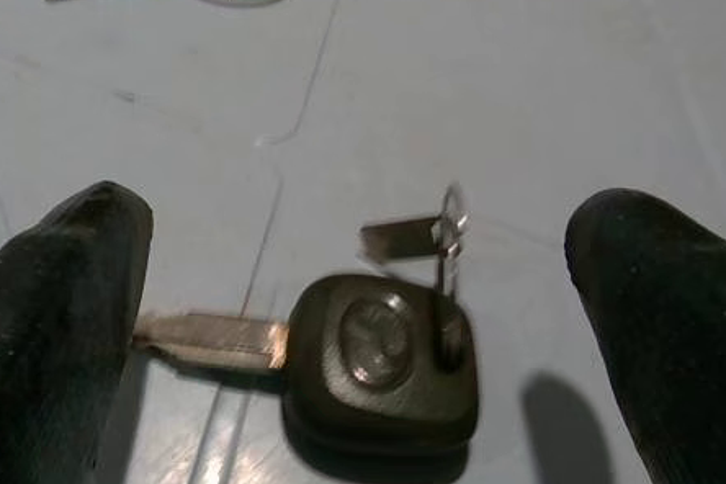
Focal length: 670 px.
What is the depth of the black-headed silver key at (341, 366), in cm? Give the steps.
Physical size ≈ 5.1 cm
Opposite edges: (188, 366), (475, 366)
Size in pixels = 475 - 188 = 287 px
Depth = focal length · physical size / size in pixels = 670 · 5.1 / 287 = 11.9 cm
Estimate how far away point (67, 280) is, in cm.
7.0
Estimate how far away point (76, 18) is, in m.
0.196
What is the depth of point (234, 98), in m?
0.179
